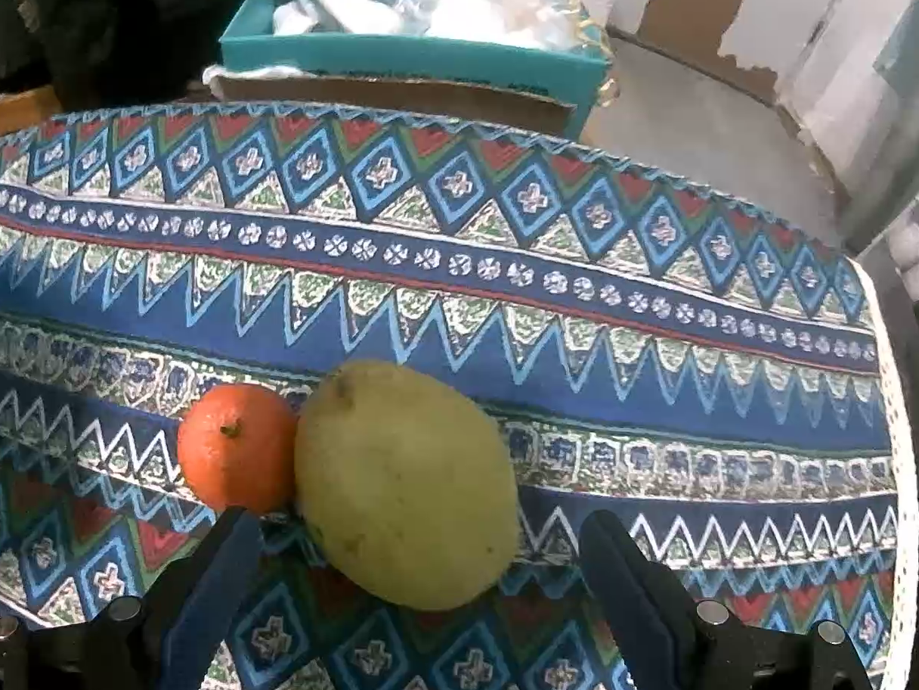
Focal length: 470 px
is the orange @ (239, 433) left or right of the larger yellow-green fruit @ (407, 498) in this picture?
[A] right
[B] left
[B]
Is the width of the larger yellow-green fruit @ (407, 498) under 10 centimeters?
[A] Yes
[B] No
[A]
